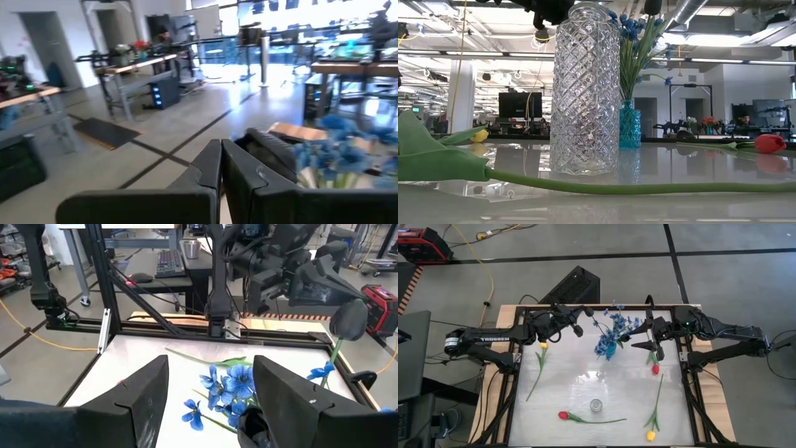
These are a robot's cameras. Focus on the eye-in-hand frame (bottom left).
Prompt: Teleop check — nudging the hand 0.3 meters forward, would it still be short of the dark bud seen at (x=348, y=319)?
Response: nope

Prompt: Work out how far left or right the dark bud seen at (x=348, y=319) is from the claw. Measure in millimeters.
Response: right by 182

